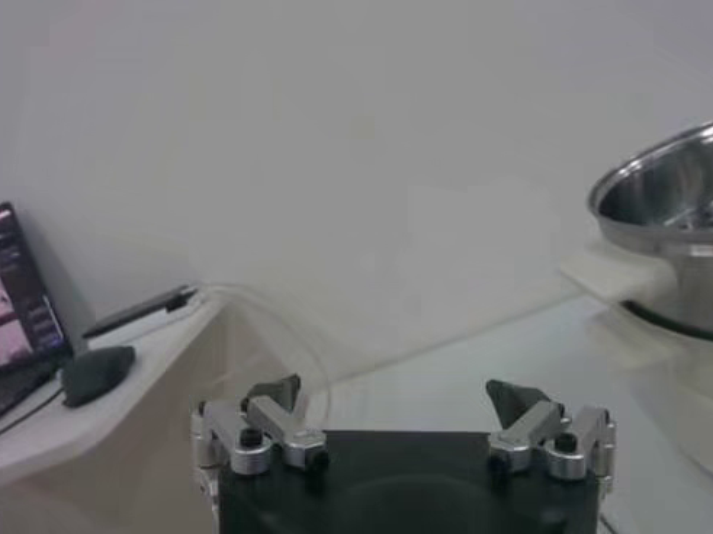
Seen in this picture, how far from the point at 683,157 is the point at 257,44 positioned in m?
0.519

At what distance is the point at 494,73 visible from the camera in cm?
61.6

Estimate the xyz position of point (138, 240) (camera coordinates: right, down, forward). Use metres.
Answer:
(-0.331, -0.041, 0.739)

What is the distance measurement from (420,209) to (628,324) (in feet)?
1.206

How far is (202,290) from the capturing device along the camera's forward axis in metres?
0.736

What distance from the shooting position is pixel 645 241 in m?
0.304

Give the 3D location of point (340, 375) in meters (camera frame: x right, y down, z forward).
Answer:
(-0.025, 0.175, 0.775)

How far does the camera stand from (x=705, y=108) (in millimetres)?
593

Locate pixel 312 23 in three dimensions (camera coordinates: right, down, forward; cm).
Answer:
(-5.6, -31.5, 62.1)

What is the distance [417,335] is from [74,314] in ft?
1.823

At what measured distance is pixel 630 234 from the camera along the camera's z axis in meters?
0.312

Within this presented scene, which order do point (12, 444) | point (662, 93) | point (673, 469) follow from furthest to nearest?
point (662, 93) → point (12, 444) → point (673, 469)

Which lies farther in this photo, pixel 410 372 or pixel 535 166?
pixel 410 372

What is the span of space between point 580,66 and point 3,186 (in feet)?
2.755

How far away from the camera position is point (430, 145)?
2.142 ft

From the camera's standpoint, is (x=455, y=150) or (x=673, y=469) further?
(x=455, y=150)

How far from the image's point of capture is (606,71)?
0.598m

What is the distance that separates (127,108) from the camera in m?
0.680

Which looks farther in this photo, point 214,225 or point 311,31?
point 214,225

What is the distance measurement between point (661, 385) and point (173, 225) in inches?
25.52

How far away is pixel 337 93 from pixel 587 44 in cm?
32.6

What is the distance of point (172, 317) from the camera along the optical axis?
690 mm

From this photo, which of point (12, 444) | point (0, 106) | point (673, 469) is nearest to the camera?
point (673, 469)
